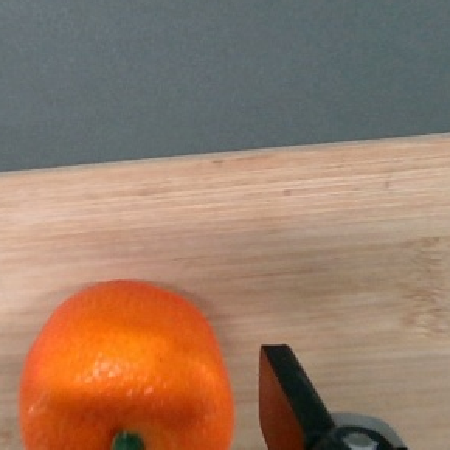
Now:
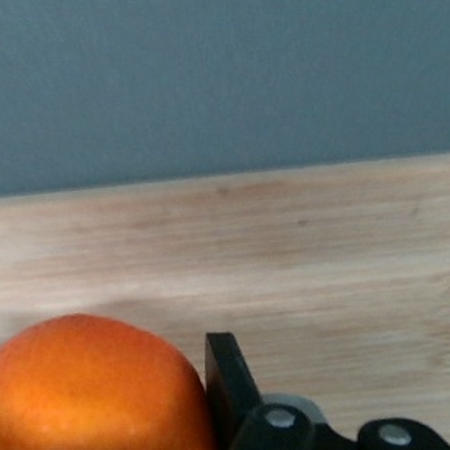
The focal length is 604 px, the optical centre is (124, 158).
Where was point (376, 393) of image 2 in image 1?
[355, 350]
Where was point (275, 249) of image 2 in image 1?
[264, 215]
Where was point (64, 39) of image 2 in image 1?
[80, 31]
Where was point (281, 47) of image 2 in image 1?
[270, 40]
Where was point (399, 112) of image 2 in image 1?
[374, 98]
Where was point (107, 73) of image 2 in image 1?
[117, 61]
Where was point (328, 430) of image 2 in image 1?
on the gripper
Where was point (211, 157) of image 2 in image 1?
[208, 136]
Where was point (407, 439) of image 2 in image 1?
on the gripper
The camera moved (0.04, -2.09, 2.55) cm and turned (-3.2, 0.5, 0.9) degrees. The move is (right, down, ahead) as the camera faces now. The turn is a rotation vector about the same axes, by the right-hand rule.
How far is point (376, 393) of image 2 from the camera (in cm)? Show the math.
In image 1: (355, 350)
Lens distortion: small
Without the rotation = (355, 350) rotated by (3.2, -0.5, -0.9) degrees = (348, 309)
Shift in y = 309 - 393 = -84 px
Pixels from centre = 309 - 158 = 151 px
Depth = (focal length * move down - pixels from centre * move ahead) / shift = (604 * (-2.09) - 151 * 2.55) / (-84) = (-1262.36 - 385.05) / (-84) = -1647.41 / (-84) = 19.6 cm
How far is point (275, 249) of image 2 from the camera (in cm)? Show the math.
In image 1: (264, 215)
Lens distortion: small
Without the rotation = (264, 215) rotated by (3.2, -0.5, -0.9) degrees = (259, 179)
Shift in y = 179 - 249 = -70 px
Pixels from centre = 179 - 158 = 21 px
Depth = (focal length * move down - pixels from centre * move ahead) / shift = (604 * (-2.09) - 21 * 2.55) / (-70) = (-1262.36 - 53.55) / (-70) = -1315.91 / (-70) = 18.8 cm
